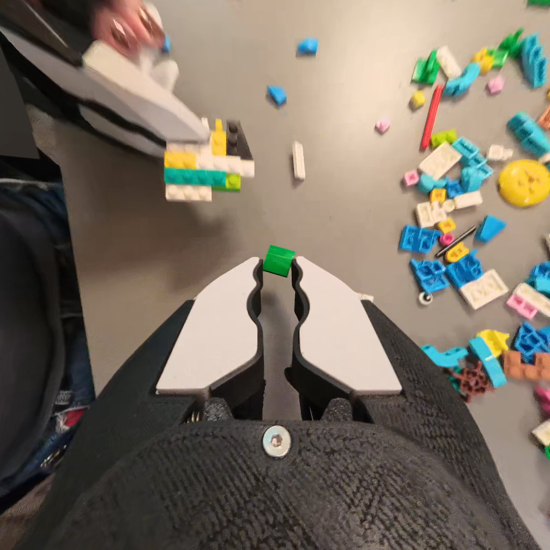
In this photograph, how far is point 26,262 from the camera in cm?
23.9

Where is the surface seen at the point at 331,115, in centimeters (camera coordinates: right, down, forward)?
(4.2, -12.0, 17.9)

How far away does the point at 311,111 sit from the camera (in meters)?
0.181

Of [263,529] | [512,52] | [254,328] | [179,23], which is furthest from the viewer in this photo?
[179,23]

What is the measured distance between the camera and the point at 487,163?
0.540 ft

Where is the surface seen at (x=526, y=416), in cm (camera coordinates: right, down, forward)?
(15.9, 8.9, 14.8)

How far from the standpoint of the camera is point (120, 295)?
182mm

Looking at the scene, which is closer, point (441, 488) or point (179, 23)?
point (441, 488)

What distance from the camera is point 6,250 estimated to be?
0.226 meters

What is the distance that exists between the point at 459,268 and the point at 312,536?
173 millimetres

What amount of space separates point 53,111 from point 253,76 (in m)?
0.140

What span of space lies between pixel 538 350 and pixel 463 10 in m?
0.248

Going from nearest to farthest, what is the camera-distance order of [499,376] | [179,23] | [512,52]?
[499,376] → [512,52] → [179,23]

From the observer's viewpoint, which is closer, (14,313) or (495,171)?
(495,171)

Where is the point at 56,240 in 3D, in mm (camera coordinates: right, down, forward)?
(-246, -39, 275)

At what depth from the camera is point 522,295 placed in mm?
149

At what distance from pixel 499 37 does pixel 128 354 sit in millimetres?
356

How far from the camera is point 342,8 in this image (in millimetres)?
185

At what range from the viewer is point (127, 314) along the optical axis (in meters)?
0.181

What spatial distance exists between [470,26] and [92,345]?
1.203 feet

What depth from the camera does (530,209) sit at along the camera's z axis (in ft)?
0.521

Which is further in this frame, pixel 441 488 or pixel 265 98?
pixel 265 98

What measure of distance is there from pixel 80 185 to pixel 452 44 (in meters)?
0.304
